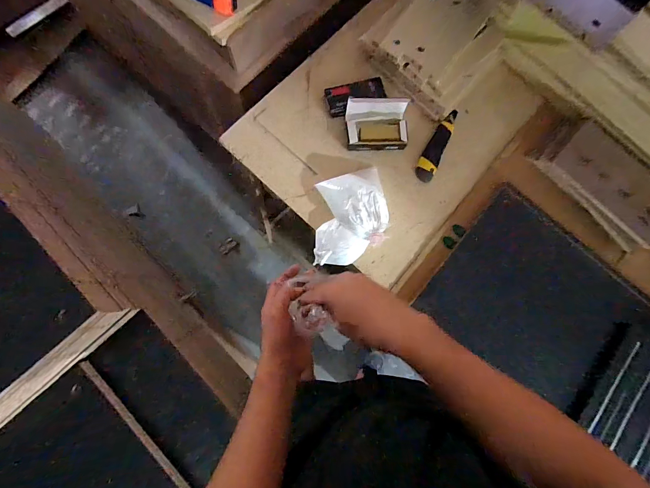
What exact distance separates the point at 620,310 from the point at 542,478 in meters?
0.51

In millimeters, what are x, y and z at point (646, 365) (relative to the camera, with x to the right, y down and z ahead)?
(579, 219, 602)

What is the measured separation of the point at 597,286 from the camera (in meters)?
0.66

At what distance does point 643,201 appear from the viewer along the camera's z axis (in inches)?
26.70

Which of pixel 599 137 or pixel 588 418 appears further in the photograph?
pixel 599 137

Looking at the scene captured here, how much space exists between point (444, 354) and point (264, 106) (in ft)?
1.90

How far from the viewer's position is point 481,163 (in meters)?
0.70

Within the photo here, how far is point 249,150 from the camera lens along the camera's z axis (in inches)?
26.59

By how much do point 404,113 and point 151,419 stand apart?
0.78 metres

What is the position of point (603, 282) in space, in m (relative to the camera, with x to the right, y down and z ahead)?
(0.548, 0.076, 0.656)

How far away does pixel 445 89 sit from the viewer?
0.67m

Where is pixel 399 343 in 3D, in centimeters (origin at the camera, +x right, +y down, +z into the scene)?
(9.4, 12.5, 41.8)

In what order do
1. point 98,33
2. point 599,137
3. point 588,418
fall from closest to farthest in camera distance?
point 588,418 < point 599,137 < point 98,33

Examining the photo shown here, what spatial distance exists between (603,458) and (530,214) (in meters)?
0.49

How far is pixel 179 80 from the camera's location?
4.652ft

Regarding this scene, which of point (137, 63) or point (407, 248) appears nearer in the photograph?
point (407, 248)

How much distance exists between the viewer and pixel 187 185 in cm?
145.7

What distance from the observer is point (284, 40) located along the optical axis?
76.4cm

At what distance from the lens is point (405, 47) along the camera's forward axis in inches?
25.59

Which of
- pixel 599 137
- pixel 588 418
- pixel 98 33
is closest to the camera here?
pixel 588 418

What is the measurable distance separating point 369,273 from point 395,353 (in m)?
0.24

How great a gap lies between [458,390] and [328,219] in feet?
1.24

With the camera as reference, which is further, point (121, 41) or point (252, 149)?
point (121, 41)
